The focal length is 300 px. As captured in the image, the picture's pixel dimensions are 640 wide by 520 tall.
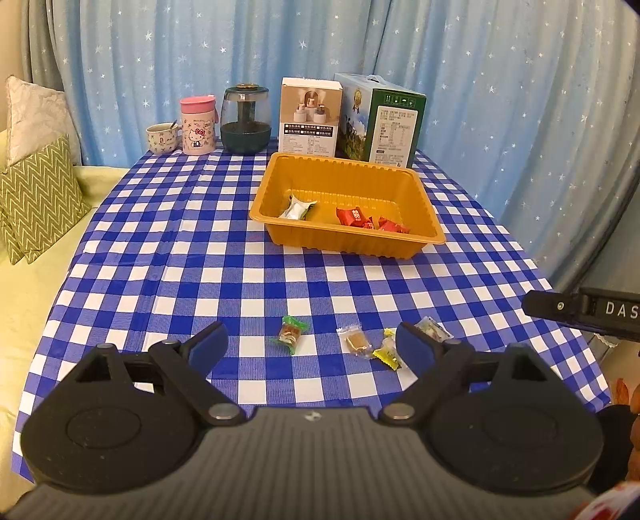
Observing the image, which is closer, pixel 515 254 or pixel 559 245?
pixel 515 254

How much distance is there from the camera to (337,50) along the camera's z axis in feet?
2.211

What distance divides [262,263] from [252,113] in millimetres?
416

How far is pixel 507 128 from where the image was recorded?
2.630ft

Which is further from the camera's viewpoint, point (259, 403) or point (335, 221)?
point (335, 221)

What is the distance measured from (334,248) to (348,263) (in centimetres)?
3.0

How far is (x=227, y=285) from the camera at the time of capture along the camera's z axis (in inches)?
14.75

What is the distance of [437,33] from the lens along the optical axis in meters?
0.664

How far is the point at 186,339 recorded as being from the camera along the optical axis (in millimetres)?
305

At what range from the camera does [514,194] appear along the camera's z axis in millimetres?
975

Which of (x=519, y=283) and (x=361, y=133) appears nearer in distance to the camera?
(x=519, y=283)

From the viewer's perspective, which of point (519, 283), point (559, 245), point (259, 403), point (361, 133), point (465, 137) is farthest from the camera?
point (559, 245)

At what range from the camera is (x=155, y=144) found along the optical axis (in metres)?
0.642

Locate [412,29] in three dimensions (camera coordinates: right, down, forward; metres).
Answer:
(0.286, -0.632, 0.633)

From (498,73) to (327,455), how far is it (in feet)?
3.484

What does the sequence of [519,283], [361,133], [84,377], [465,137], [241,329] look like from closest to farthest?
1. [84,377]
2. [241,329]
3. [519,283]
4. [361,133]
5. [465,137]

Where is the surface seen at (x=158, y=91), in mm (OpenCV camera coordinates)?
(-555, -587, 861)

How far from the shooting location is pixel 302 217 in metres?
0.469

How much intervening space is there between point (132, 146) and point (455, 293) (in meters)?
1.258

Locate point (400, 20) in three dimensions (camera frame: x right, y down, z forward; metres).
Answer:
(0.258, -0.673, 0.641)

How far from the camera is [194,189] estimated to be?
53.6 centimetres

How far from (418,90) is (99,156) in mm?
1324

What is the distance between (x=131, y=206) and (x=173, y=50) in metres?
0.681
